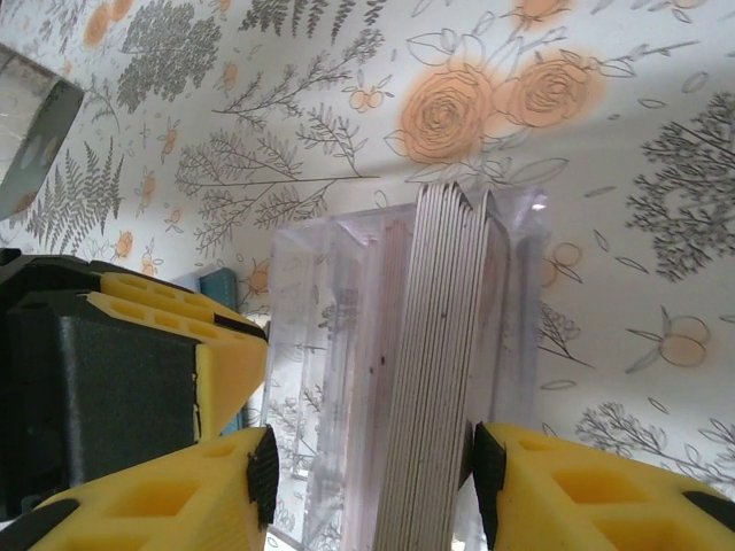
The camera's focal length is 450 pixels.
Camera distance of the credit cards located at <442, 380>?
Options: 10.0 centimetres | 17.6 centimetres
10.0 centimetres
the surface at <453, 480> further than 6 centimetres from cam
Options: No | Yes
Yes
dist the surface at <331, 140> to the credit cards located at <442, 380>?
Options: 50.1 centimetres | 22.7 centimetres | 33.7 centimetres | 15.2 centimetres
15.2 centimetres
Which sits further from the lens, the surface at <663, 229> or the surface at <446, 105>?
Options: the surface at <663, 229> | the surface at <446, 105>
the surface at <446, 105>
The surface at <422, 435> and the surface at <331, 140>: how much farther off is the second one?
Options: 8.4 centimetres | 5.9 centimetres | 4.1 centimetres | 12.0 centimetres
12.0 centimetres
Tell me how far into the scene the surface at <569, 222> sits, measured from the camera.
Options: 3.4 centimetres | 1.6 centimetres | 15.4 centimetres | 7.2 centimetres
15.4 centimetres
